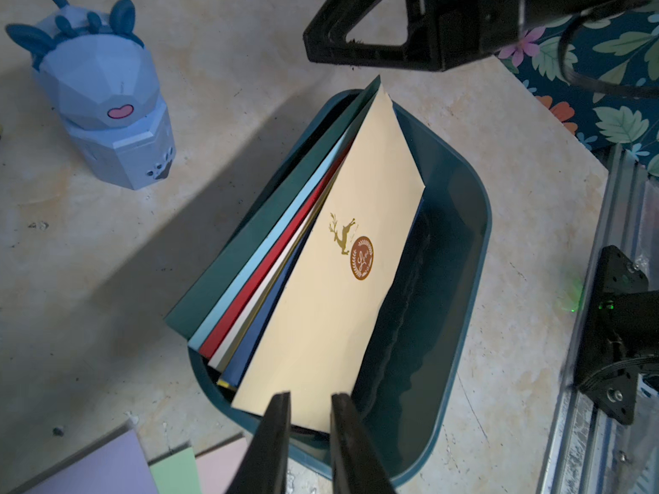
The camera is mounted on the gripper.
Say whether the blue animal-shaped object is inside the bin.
No, it's outside it.
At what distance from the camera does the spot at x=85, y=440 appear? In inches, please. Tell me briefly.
Somewhere near 6.5 inches.
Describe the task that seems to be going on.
A robot seems to be putting cards or envelopes into a bin, or taking them out.
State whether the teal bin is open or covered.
Open
